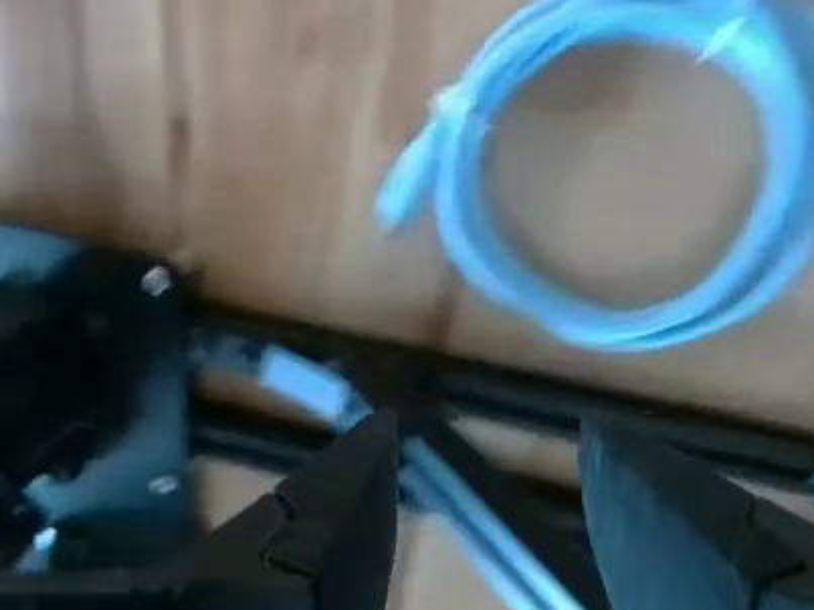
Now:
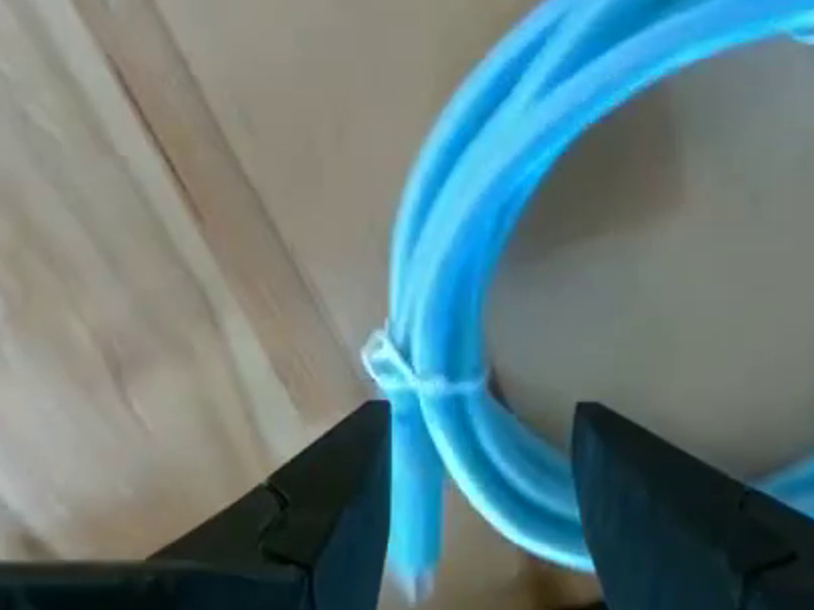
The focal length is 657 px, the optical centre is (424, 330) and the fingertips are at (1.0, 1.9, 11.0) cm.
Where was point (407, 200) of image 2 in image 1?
[504, 26]
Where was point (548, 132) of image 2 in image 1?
[569, 30]
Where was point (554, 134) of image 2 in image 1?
[571, 33]
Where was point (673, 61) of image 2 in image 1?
[638, 34]
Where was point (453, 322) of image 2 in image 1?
[491, 92]
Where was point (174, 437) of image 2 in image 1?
[304, 100]
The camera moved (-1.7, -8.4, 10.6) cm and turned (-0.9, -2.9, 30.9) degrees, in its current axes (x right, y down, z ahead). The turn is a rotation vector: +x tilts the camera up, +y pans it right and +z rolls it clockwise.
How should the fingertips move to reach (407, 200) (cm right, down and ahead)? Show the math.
Match in image 1: (504, 26)
Lens distortion: small
Without the rotation = (504, 26) rotated by (0.9, 2.9, -30.9) degrees = (365, 7)
Parallax in y = 7 − 200 = -193 px
Pixels from centre = 7 − 330 = -323 px
Depth = (focal length × move down − pixels from centre × move ahead) ÷ parallax = (657 × (-8.4) − (-323) × 10.6) ÷ (-193) = (-5518.8 − (-3423.8)) ÷ (-193) = -2095 ÷ (-193) = 10.9 cm
Right of the camera = (x − centre x) × depth ÷ focal length = (407 − 424) × 10.9 ÷ 657 = -0.3 cm
Down from the camera = (y − centre y) × depth ÷ focal length = (200 − 330) × 10.9 ÷ 657 = -2.2 cm
From the fingertips = (right, down, depth) − fingertips = (-0.3, -2.2, 10.9) − (1.0, 1.9, 11.0) = (-1.3, -4.1, -0.1) cm
If I closed now, would that point be between the fingertips? no
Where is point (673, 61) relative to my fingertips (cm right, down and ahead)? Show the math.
Match in image 1: (638, 34)
Lens distortion: small
Without the rotation = (638, 34) rotated by (0.9, 2.9, -30.9) degrees = (485, -60)
Parallax in x = 485 − 673 = -188 px
Pixels from centre = 485 − 424 = 61 px
Depth = (focal length × move right − pixels from centre × move ahead) ÷ parallax = (657 × (-1.7) − 61 × 10.6) ÷ (-188) = (-1116.9 − 646.6) ÷ (-188) = -1763.5 ÷ (-188) = 9.4 cm
Right of the camera = (x − centre x) × depth ÷ focal length = (673 − 424) × 9.4 ÷ 657 = 3.6 cm
Down from the camera = (y − centre y) × depth ÷ focal length = (61 − 330) × 9.4 ÷ 657 = -3.8 cm
From the fingertips = (right, down, depth) − fingertips = (3.6, -3.8, 9.4) − (1.0, 1.9, 11.0) = (2.6, -5.7, -1.6) cm
If I closed now, would that point be between the fingertips? no
